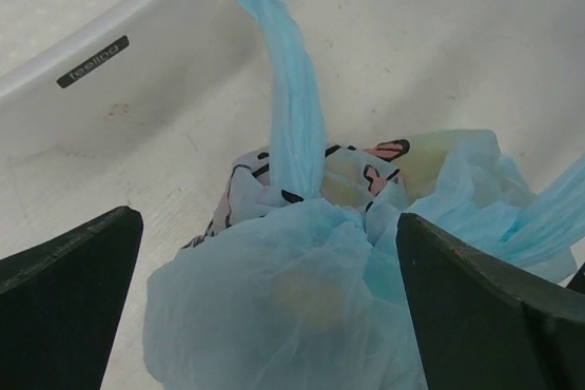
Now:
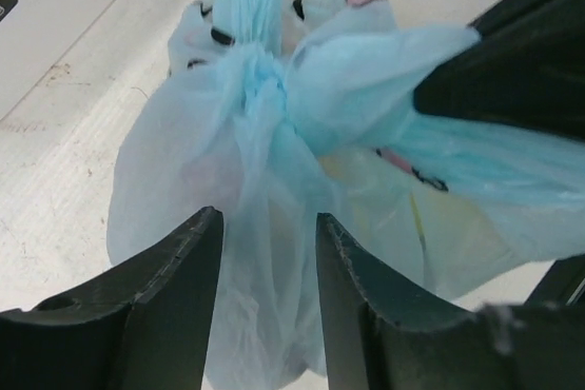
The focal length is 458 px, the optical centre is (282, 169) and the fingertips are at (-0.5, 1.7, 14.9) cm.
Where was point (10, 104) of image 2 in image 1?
[71, 131]
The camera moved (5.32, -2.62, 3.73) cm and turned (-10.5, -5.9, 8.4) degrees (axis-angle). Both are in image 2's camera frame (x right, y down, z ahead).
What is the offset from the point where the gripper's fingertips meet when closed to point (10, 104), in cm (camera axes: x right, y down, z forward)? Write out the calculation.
In image 1: (71, 131)
Lens distortion: small
With the camera's turn undone = (71, 131) rotated by (10.5, 5.9, -8.4) degrees = (112, 76)
Disparity in x = 112 - 10 = 102 px
Pixels from centre = 112 - 282 = -170 px
Depth = (focal length * move right - pixels from centre * move ahead) / disparity = (458 * 5.32 - (-170) * 3.73) / 102 = (2436.56 - (-634.1)) / 102 = 3070.66 / 102 = 30.1 cm
Right of the camera ~ -18.1 cm
Down from the camera ~ -4.3 cm
Offset = (right, down, depth) - fingertips = (-18.1, -4.3, 30.1) - (-0.5, 1.7, 14.9) = (-17.6, -6.0, 15.2) cm
Between the fingers? no
